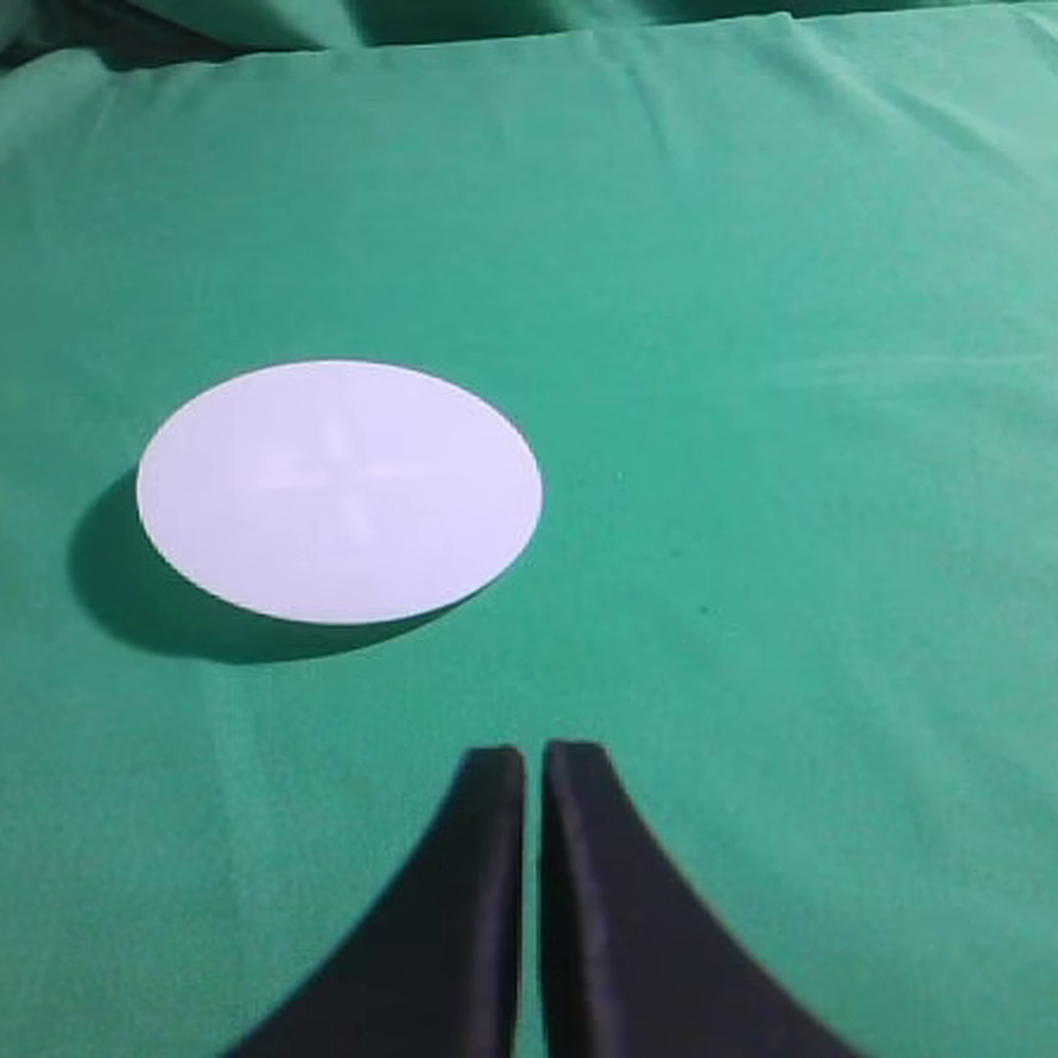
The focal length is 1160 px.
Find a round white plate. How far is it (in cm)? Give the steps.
Pixel: (341, 494)
Edge pixels: (138, 492), (541, 492)
Span in pixels = 541 - 138 = 403 px
True span: about 11.7 cm
Depth = focal length * true span / span in pixels = 1160 * 11.7 / 403 = 33.7 cm
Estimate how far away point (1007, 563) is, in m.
0.32
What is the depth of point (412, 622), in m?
0.31
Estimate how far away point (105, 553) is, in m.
0.33
